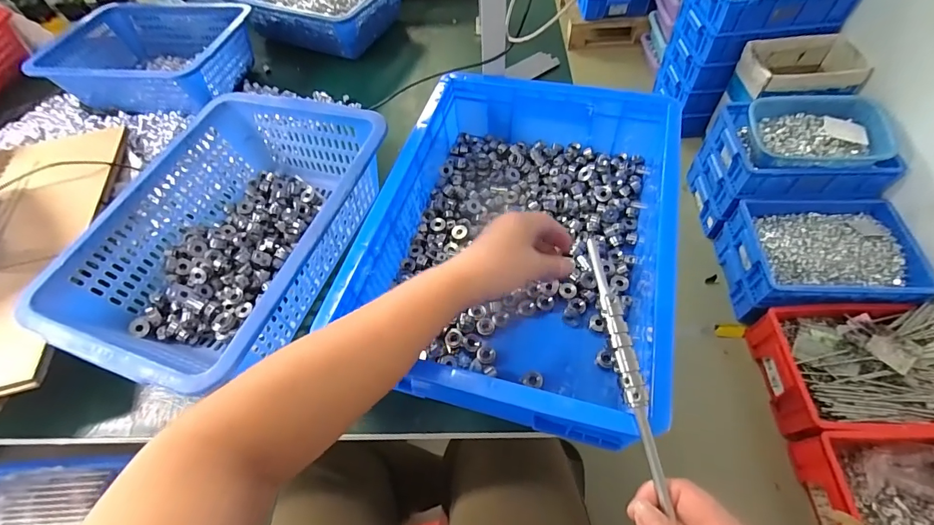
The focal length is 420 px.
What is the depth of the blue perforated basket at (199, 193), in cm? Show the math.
Edges: (363, 109), (107, 370)
Actual size ~ 43.4 cm
Size in pixels = sqrt((363 - 107)**2 + (370 - 109)**2) = 366 px
Distance = focal length * actual size / size in pixels = 420 * 43.4 / 366 = 49.8 cm
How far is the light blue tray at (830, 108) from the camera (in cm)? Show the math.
Edges: (749, 131), (893, 131)
Actual size ~ 43.8 cm
Size in pixels = 893 - 749 = 144 px
Distance = focal length * actual size / size in pixels = 420 * 43.8 / 144 = 127.8 cm
